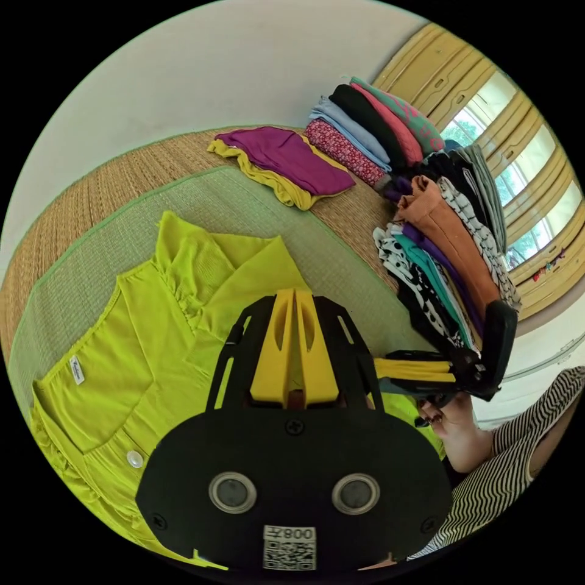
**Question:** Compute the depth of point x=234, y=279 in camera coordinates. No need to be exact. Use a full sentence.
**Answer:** The range from the camera to point x=234, y=279 is 202 millimetres.

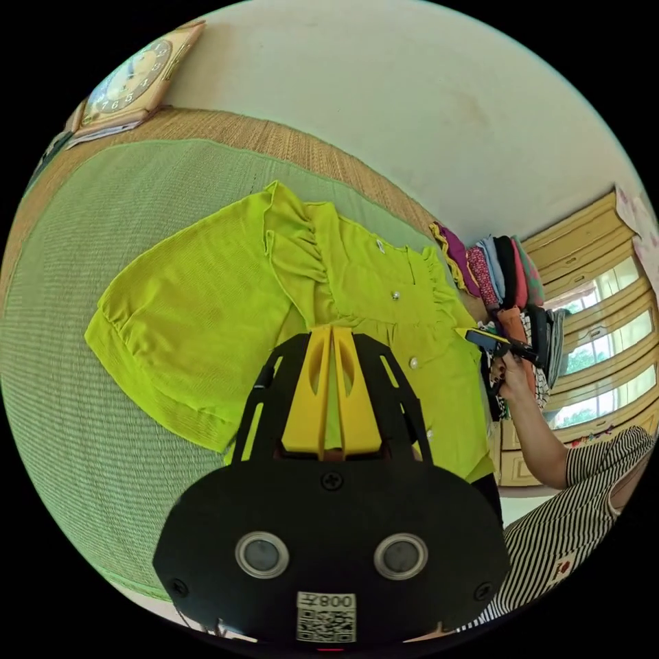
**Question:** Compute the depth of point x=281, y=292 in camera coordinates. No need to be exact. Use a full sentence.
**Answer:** The range from the camera to point x=281, y=292 is 257 millimetres.

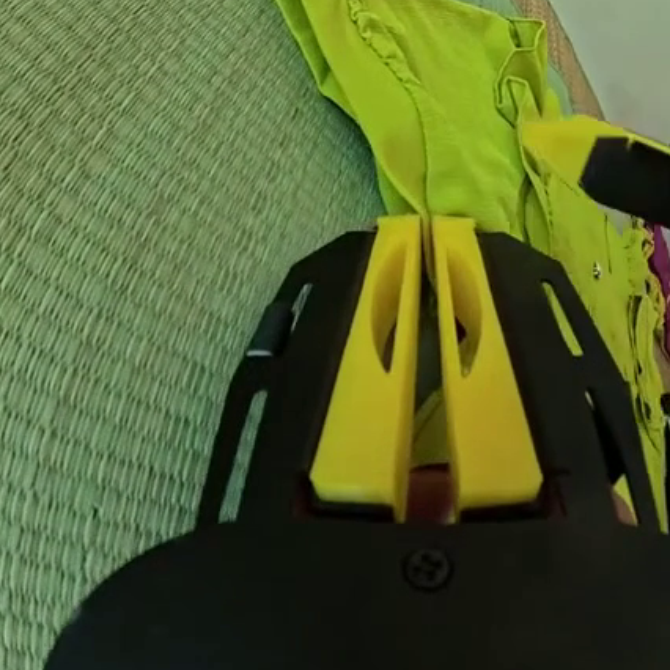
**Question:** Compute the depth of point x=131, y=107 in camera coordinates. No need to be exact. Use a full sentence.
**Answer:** The range from the camera to point x=131, y=107 is 140 millimetres.

